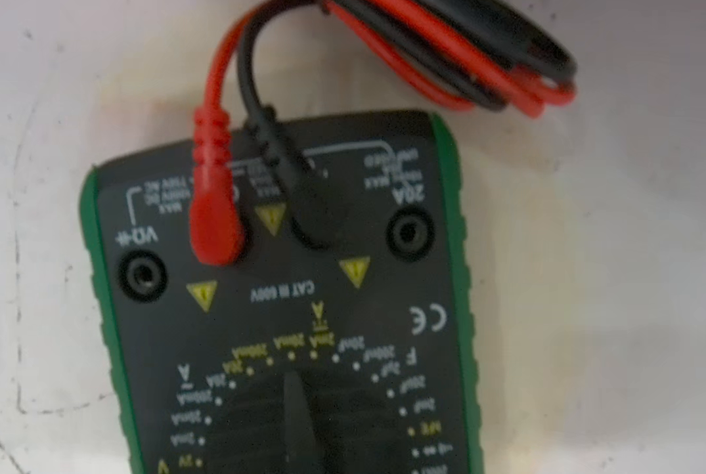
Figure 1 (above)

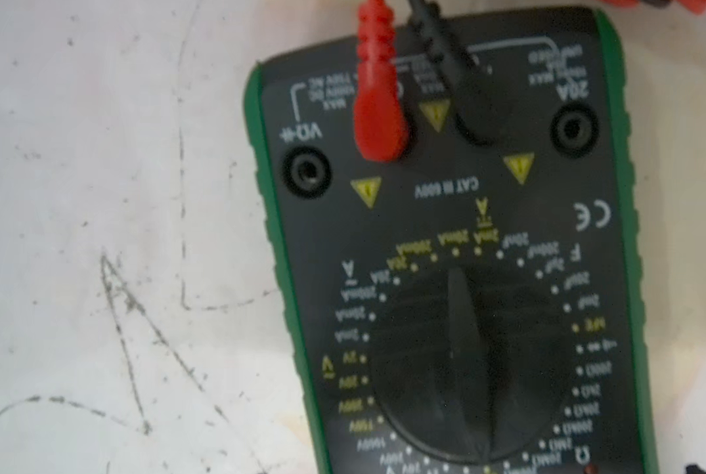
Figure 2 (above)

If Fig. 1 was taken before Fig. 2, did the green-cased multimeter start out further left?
yes
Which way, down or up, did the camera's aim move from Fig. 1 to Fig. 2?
down
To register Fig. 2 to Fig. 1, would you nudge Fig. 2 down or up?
down
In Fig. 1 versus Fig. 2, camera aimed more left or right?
right
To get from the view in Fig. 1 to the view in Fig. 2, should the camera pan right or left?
left
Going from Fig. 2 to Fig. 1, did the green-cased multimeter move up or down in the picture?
down
